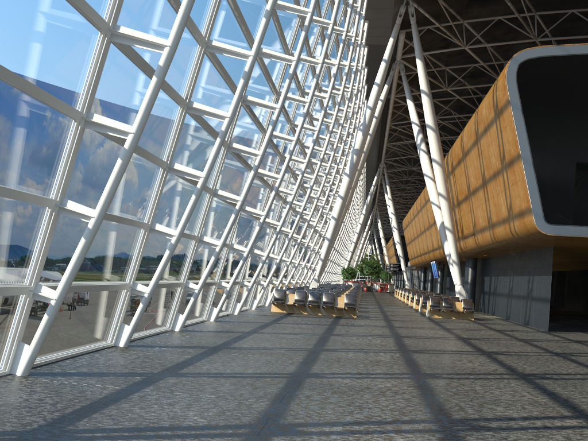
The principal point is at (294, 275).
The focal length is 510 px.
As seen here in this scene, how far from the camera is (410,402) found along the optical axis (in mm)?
6170

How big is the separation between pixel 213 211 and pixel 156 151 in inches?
150

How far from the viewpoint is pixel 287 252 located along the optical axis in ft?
81.1

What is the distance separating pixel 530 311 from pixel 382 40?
16.0 meters

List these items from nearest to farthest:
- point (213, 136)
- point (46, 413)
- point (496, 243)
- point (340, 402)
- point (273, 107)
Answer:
point (46, 413), point (340, 402), point (213, 136), point (273, 107), point (496, 243)

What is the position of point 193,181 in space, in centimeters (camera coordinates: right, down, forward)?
(-204, -190, 1024)

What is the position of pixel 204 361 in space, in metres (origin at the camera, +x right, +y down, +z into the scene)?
(-1.43, 1.37, 8.08)

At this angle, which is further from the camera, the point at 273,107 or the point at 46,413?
the point at 273,107

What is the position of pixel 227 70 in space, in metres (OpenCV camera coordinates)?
(-1.36, -4.20, 10.36)

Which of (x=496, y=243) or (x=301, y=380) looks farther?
(x=496, y=243)

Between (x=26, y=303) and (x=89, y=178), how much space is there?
1856 millimetres

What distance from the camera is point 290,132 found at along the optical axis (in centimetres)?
1746

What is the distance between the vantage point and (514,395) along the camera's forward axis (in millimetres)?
6925

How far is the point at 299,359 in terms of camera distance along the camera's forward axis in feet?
29.1

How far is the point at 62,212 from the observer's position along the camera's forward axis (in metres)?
6.30

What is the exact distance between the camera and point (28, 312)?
21.0ft

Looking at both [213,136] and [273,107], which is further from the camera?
[273,107]

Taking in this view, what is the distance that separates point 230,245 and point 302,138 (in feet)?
23.5

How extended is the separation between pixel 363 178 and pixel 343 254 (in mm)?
8705

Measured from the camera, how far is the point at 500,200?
1741cm

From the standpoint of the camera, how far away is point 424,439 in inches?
188

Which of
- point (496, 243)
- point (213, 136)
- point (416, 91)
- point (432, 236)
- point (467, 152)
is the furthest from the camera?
point (416, 91)

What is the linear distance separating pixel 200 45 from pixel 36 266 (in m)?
4.89
